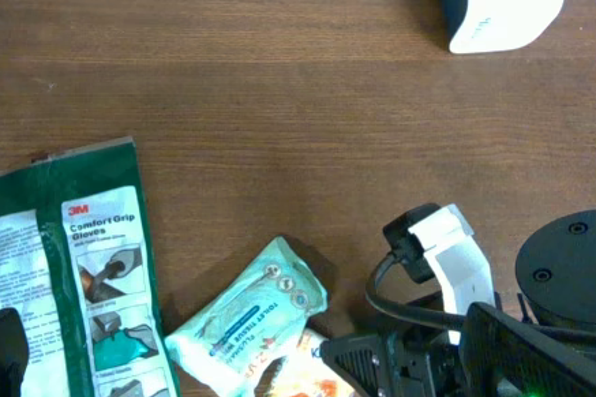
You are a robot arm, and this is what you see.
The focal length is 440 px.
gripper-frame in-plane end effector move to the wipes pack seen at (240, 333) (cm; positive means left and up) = (0.4, -17.0)
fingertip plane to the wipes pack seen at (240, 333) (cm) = 16.5
